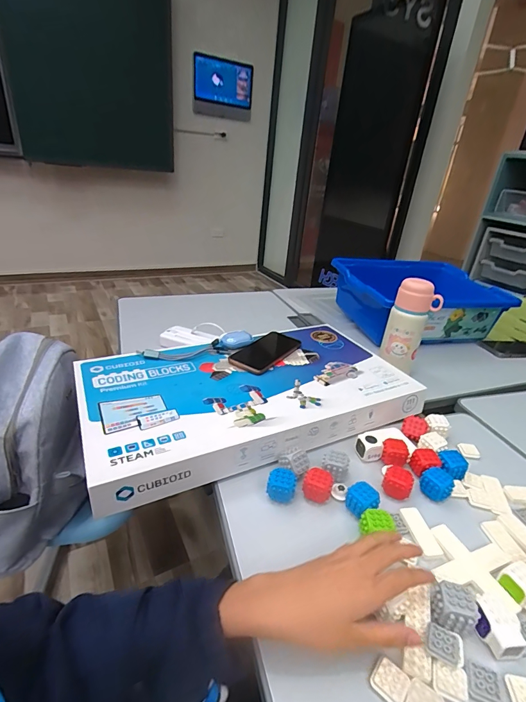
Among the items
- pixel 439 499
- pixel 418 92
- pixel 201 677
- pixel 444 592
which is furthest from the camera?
pixel 418 92

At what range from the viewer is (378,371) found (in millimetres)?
684

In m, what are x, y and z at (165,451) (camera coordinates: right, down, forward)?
(-0.124, 0.128, 0.456)

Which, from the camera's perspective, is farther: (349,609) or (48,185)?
(48,185)

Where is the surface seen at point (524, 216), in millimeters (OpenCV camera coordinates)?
(1524, -783, 2090)

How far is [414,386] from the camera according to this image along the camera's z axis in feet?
2.115

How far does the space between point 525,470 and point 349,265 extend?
2.226 feet

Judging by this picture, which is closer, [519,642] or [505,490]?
[519,642]

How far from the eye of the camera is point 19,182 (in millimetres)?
2272

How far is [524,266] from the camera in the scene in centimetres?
205.2

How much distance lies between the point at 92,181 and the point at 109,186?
0.456 ft

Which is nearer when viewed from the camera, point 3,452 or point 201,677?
point 201,677

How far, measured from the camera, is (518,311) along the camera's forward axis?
1271 millimetres

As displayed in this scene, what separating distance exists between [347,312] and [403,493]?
2.337ft

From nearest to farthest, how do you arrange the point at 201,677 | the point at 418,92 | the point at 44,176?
the point at 201,677, the point at 418,92, the point at 44,176

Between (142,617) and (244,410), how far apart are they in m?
0.280

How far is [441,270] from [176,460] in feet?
3.365

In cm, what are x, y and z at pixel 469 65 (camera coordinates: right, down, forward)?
(104.1, -144.0, 181.1)

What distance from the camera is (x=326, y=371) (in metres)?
0.671

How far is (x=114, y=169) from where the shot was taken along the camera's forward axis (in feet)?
7.662

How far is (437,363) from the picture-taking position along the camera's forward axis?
0.893 m

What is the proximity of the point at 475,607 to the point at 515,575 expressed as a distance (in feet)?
0.238

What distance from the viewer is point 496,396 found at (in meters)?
0.753
